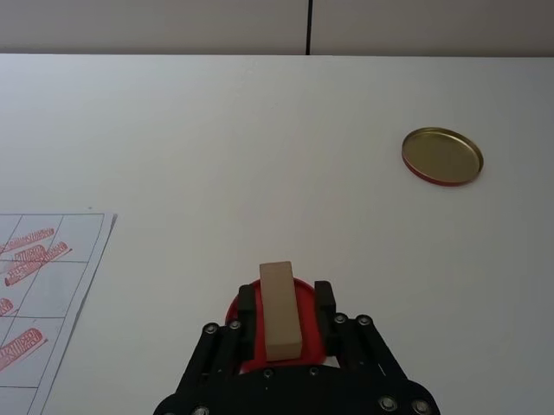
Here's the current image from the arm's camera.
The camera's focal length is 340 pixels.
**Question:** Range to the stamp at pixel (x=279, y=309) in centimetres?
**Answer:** 16.2 centimeters

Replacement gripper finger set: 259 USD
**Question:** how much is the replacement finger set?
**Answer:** 259 USD

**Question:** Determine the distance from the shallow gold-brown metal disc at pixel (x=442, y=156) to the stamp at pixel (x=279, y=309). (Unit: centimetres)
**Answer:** 19.5 centimeters

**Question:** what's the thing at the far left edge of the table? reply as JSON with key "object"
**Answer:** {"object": "sheet of paper with a printed grid and red stamp marks"}

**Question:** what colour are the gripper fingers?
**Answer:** The gripper fingers are black.

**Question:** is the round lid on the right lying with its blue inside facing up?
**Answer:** no, the inside is gold

